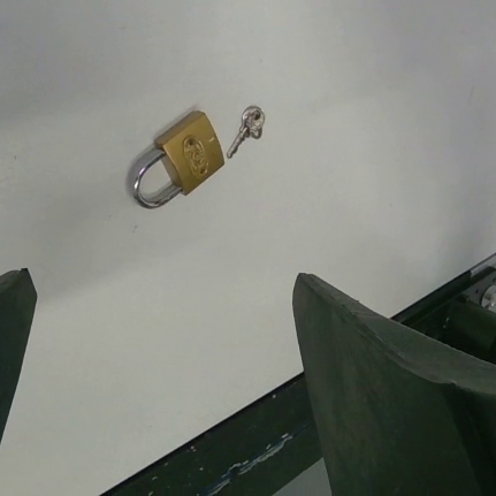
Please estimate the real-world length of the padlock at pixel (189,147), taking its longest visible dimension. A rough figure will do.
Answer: ~6 centimeters
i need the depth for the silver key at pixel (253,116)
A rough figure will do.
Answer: ~30 centimeters
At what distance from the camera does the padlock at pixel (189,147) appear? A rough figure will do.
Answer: ~27 centimeters
